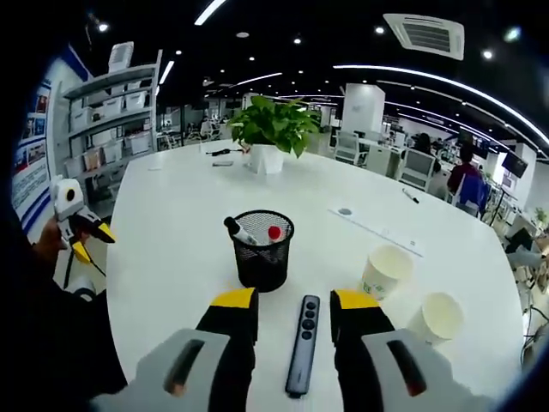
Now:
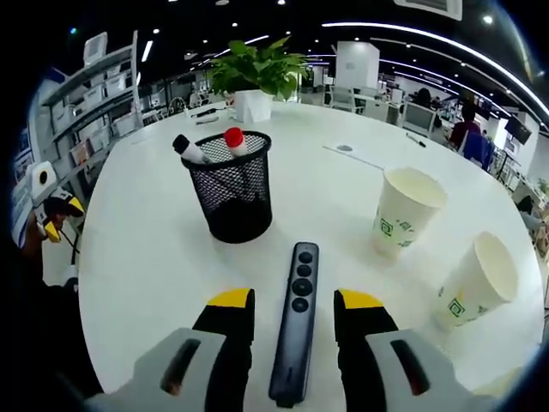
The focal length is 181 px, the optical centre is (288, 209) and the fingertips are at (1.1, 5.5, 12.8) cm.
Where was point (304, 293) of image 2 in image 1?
[309, 328]
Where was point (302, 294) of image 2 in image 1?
[308, 328]
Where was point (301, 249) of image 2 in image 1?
[308, 300]
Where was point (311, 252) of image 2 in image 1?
[314, 302]
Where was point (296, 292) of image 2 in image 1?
[304, 327]
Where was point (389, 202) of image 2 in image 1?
[369, 273]
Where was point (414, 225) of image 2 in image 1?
[385, 288]
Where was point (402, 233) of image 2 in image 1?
[377, 292]
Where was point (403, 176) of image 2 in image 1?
[381, 255]
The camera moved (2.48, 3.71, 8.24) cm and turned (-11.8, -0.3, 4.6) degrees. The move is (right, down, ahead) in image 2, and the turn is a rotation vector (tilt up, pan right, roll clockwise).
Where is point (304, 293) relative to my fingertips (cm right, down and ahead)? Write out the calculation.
Same point in image 1: (309, 328)
Lens distortion: too large to triangulate
Depth by eye ~ 13.5 cm
Right of the camera ~ 1.3 cm
Down from the camera ~ 6.8 cm
From the fingertips = (right, down, depth) - fingertips = (1.3, 6.8, 13.5) - (1.1, 5.5, 12.8) = (0.2, 1.3, 0.7) cm
Between the fingers? maybe
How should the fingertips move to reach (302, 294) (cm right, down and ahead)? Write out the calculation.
Same point in image 1: (308, 328)
Lens distortion: too large to triangulate
Depth by eye ~ 13.5 cm
Right of the camera ~ 1.1 cm
Down from the camera ~ 6.8 cm
From the fingertips = (right, down, depth) - fingertips = (1.1, 6.8, 13.5) - (1.1, 5.5, 12.8) = (0.0, 1.3, 0.7) cm
Between the fingers? maybe
